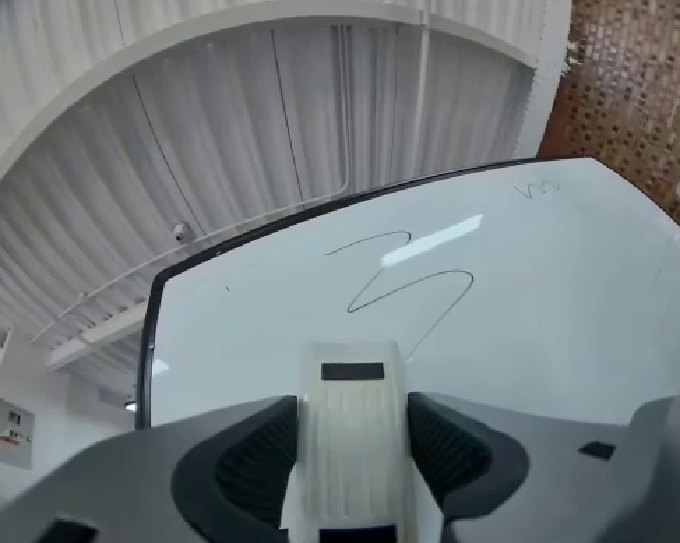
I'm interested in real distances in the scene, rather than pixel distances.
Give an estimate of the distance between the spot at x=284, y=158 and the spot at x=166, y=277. 134.4 centimetres
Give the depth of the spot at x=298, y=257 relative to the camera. 21.6 centimetres
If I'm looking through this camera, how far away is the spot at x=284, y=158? 132.6 centimetres
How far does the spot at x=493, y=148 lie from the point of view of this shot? 180.9 centimetres
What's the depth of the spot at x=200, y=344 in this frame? 17.0 centimetres
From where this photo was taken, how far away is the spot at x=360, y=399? 10.0 centimetres
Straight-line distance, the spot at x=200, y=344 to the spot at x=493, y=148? 280.8 centimetres
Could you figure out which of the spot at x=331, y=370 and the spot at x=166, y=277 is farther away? The spot at x=166, y=277
